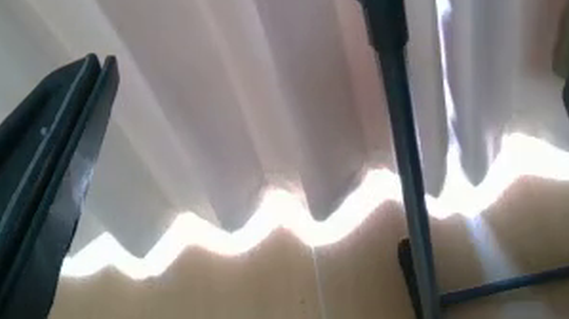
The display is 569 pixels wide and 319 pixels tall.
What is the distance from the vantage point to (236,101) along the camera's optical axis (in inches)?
37.50

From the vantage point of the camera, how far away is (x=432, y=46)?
79.9 cm

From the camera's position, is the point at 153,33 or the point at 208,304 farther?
the point at 208,304

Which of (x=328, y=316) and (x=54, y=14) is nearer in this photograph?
(x=54, y=14)

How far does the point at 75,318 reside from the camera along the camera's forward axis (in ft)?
4.03

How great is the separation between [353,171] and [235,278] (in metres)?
0.30

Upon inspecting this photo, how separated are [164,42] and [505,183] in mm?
643

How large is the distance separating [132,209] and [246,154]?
0.27 meters

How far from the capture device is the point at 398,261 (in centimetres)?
107.6

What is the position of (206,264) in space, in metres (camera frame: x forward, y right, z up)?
(1.198, -0.151, -0.199)

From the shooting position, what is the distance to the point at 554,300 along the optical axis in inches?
38.12

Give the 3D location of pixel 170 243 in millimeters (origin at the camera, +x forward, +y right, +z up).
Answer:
(1237, -228, -164)

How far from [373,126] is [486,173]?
0.23 m

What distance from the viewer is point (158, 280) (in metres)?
1.21

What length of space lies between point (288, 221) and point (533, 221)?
437 millimetres

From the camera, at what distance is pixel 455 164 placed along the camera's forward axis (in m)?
1.07

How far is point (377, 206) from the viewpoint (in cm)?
114.1

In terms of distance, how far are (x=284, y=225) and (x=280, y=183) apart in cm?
9.2

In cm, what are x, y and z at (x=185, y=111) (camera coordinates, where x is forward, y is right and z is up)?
(95.9, -15.6, 7.8)

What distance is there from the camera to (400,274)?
106.0 cm

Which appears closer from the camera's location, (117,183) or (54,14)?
(54,14)
